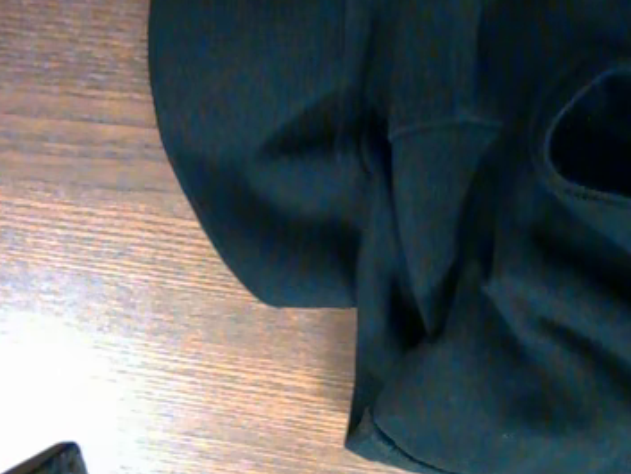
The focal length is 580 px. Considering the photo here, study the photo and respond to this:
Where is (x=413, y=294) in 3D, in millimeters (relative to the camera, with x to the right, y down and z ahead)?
(29, 17, 168)

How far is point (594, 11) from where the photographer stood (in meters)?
0.147

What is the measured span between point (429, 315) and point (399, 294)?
0.012m

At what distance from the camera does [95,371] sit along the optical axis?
215 millimetres

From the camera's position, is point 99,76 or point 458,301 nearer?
point 458,301

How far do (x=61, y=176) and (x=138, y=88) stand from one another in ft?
0.132

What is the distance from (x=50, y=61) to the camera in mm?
199

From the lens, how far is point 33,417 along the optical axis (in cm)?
22.2

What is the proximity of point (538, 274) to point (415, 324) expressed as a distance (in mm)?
40

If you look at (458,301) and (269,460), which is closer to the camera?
(458,301)

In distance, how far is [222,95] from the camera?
0.568ft

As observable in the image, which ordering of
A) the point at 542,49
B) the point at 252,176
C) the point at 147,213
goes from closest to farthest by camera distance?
the point at 542,49
the point at 252,176
the point at 147,213

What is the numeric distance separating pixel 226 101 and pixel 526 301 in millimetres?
102

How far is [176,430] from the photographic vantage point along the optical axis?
0.705ft

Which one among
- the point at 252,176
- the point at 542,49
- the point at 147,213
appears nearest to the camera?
the point at 542,49

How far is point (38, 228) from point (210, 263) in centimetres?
6.0

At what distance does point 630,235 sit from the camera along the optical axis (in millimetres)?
150

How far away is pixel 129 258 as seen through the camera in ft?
0.677

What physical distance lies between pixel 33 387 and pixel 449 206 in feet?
0.542

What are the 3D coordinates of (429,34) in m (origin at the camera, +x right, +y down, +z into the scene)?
(0.030, -0.053, 0.152)

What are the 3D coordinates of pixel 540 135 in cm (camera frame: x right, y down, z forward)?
(5.5, -2.5, 13.8)

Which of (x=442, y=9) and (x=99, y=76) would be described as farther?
(x=99, y=76)

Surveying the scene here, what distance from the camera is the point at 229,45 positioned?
168 millimetres
